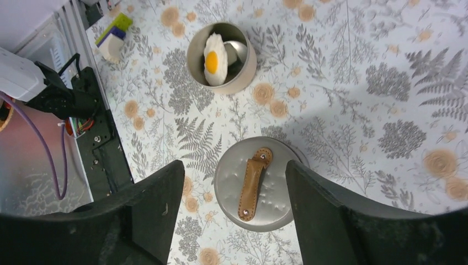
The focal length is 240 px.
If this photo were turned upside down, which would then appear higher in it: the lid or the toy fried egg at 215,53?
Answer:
The lid.
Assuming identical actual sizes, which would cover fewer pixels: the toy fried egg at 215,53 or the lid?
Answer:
The toy fried egg.
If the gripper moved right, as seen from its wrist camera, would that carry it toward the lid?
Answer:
Yes.
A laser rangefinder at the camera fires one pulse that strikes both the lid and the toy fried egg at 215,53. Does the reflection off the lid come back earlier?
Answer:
Yes.
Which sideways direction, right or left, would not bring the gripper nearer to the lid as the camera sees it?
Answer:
Left.
